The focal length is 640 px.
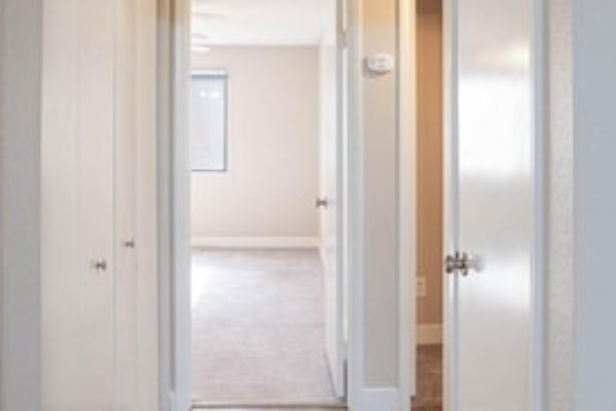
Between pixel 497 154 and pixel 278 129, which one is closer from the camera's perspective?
pixel 497 154

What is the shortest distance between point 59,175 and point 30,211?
28 centimetres

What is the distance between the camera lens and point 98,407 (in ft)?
6.66

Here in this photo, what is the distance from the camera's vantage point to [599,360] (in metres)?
1.29

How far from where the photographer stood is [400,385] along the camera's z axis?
3.28 metres

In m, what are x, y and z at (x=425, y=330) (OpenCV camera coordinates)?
(0.77, 0.80, 4.37)

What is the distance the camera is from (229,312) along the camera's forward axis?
5.11 metres

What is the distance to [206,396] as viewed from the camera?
11.4 ft

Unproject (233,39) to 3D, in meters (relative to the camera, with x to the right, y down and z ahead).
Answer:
(-0.83, -1.86, 6.97)

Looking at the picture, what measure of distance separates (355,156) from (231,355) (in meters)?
1.66

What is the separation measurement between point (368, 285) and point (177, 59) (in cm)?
144

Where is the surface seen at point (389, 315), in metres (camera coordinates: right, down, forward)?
(0.39, 0.52, 3.24)

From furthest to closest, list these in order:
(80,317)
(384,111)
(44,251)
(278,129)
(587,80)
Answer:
(278,129) → (384,111) → (80,317) → (44,251) → (587,80)

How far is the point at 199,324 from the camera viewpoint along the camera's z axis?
189 inches

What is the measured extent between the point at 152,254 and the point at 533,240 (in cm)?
190

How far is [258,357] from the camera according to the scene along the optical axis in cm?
408

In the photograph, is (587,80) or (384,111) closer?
(587,80)

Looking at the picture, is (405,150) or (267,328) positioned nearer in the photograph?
(405,150)

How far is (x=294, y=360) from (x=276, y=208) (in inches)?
161

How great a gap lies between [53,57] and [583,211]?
48.8 inches

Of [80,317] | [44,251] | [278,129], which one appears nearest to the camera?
[44,251]

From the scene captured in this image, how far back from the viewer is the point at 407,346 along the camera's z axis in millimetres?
3277

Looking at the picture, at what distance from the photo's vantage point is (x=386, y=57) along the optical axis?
3.09m
